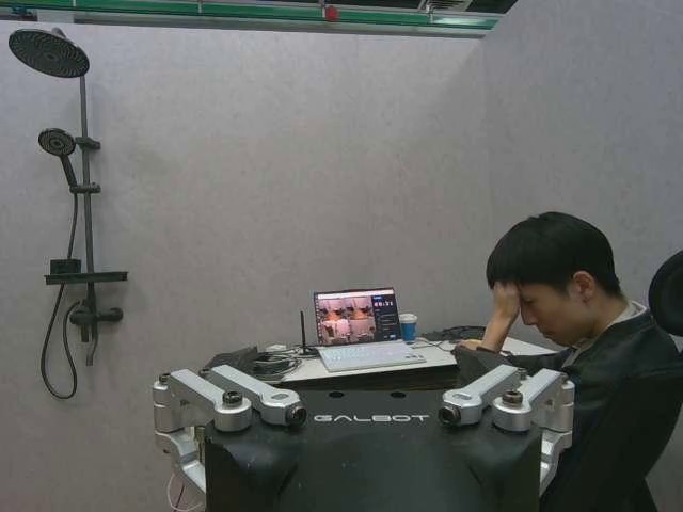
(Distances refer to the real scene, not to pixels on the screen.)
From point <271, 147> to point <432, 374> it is 1.19m.
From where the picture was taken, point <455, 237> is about 2.04m away.
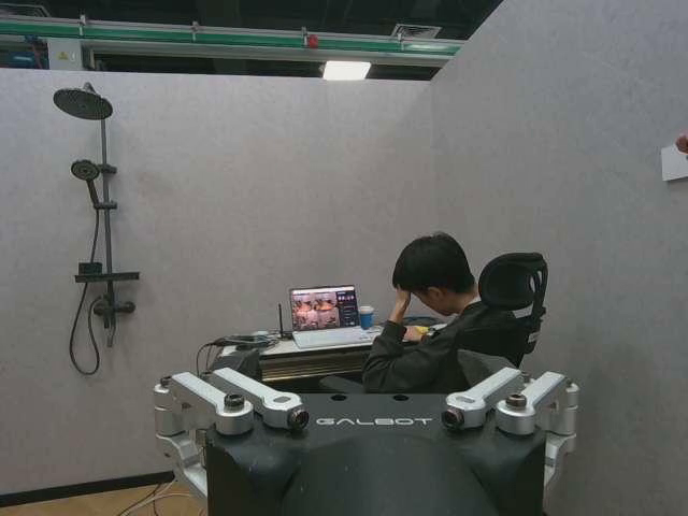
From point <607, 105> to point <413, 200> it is 1.29m.
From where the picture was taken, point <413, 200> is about 2.52m away.
